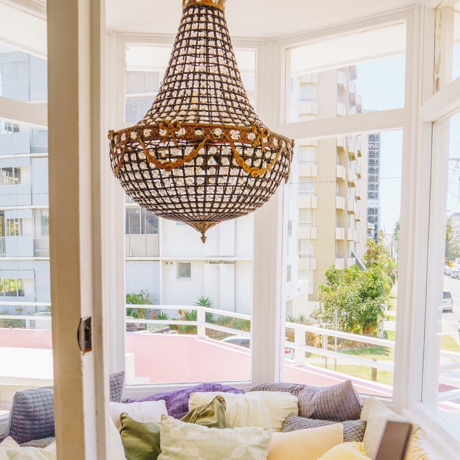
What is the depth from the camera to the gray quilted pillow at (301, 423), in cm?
209.4
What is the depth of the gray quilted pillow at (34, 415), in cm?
112.1
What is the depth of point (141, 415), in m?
2.18
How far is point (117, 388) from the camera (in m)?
2.34
